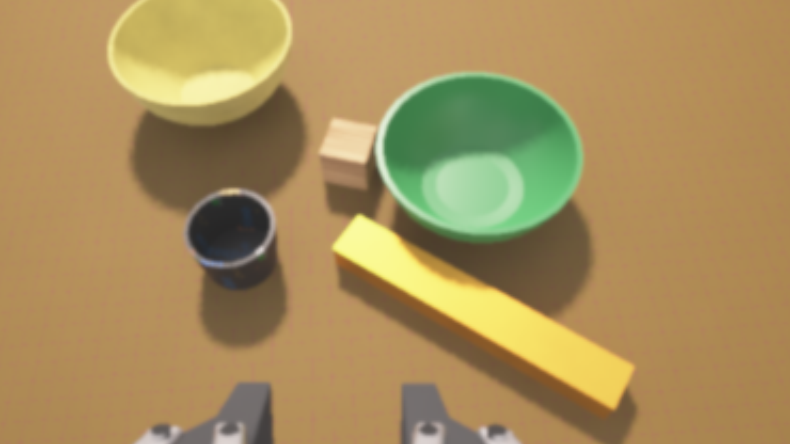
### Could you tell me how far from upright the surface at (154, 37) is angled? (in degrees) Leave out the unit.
29

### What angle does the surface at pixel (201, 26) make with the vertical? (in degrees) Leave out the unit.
37

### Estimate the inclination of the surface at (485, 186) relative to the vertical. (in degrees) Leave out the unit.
90

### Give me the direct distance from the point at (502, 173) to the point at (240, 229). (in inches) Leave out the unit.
7

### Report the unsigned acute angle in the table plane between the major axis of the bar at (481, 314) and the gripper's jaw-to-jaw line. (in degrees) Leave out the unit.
33

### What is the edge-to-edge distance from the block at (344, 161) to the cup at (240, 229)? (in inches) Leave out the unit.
2

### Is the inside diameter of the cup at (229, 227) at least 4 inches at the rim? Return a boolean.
false

